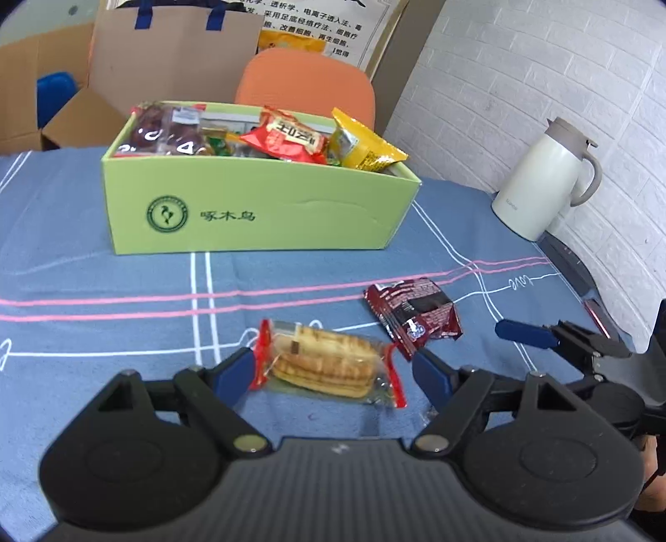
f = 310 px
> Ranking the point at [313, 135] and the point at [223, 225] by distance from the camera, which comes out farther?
the point at [313, 135]
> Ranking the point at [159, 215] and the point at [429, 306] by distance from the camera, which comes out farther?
the point at [429, 306]
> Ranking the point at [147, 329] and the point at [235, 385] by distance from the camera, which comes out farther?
the point at [147, 329]
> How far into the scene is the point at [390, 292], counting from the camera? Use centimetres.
26.8 centimeters
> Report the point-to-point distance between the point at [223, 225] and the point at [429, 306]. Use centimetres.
19.2 centimeters
